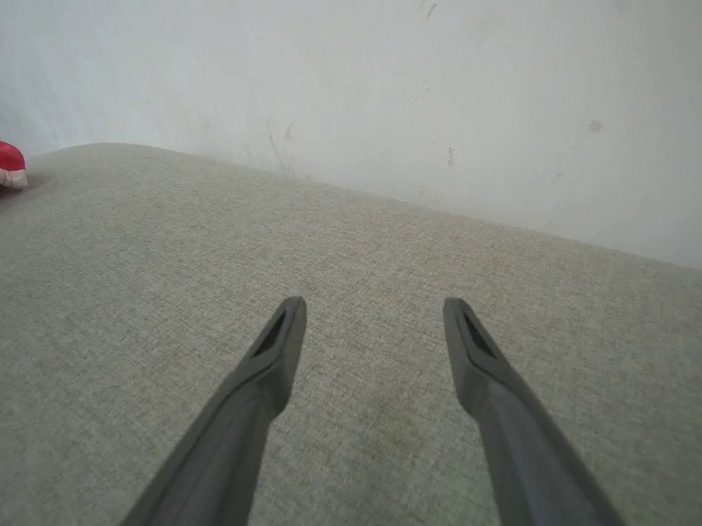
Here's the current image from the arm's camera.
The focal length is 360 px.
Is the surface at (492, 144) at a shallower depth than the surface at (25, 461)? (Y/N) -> N
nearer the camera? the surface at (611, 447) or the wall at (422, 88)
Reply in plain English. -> Going with the surface at (611, 447).
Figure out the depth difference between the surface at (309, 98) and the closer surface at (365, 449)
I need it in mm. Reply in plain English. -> 317 mm, approximately.
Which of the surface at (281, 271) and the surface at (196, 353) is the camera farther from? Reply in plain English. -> Probably the surface at (281, 271).
